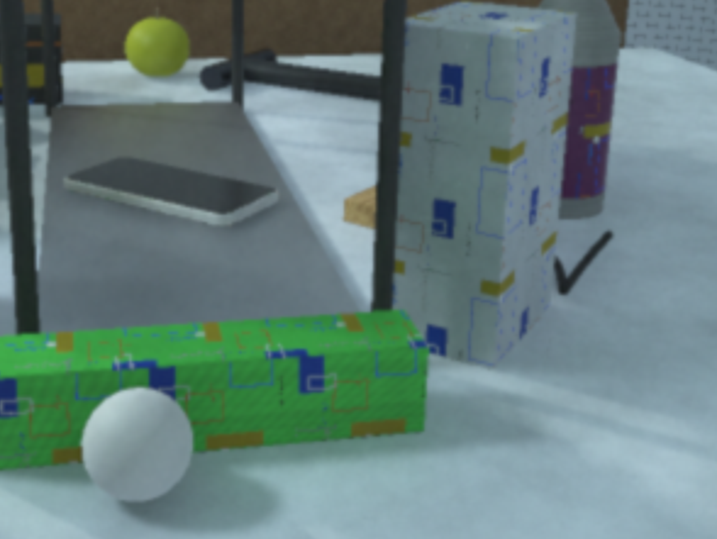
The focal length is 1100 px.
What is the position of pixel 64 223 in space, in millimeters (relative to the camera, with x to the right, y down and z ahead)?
(-187, -30, 698)

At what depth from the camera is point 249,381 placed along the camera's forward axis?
46.9 cm

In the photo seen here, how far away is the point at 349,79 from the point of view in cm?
106.0

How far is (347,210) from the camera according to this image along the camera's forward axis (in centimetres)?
74.1

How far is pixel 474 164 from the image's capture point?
52.2cm

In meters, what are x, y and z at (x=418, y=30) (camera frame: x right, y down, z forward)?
(0.028, -0.113, 0.513)

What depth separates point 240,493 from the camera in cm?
45.0

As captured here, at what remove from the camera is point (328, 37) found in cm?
134.7

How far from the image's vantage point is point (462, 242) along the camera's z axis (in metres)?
0.539

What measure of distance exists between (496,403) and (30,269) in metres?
0.222

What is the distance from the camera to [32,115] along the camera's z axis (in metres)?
0.973

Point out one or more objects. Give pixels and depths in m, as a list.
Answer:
- box (206,376): 0.463 m
- ball (137,445): 0.419 m
